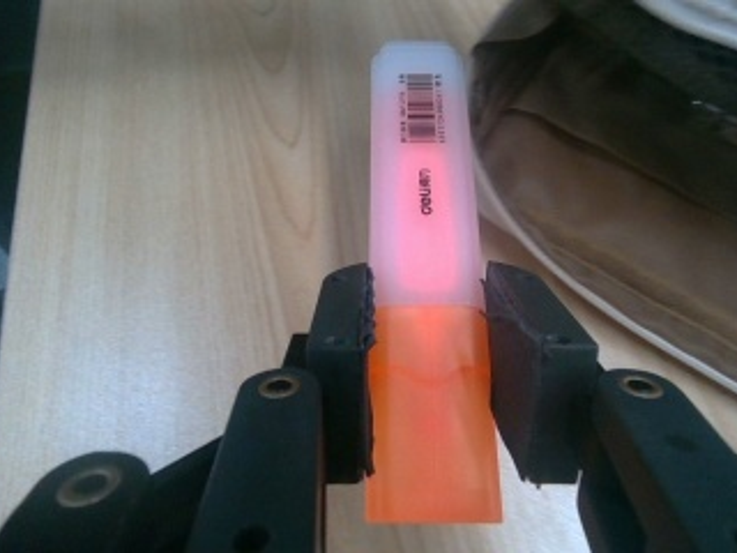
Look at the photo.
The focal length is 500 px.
Question: Which is nearer in depth, the orange highlighter at [422, 231] or the spot at [63, 263]?
A: the orange highlighter at [422, 231] B: the spot at [63, 263]
Answer: A

Question: At what distance from the camera does the spot at [643, 243] appear?
A: 27.8 cm B: 15.2 cm
Answer: B

Question: What's the z-distance of the spot at [519, 489] from the camera?
A: 24.5 cm B: 12.9 cm C: 46.6 cm
Answer: B

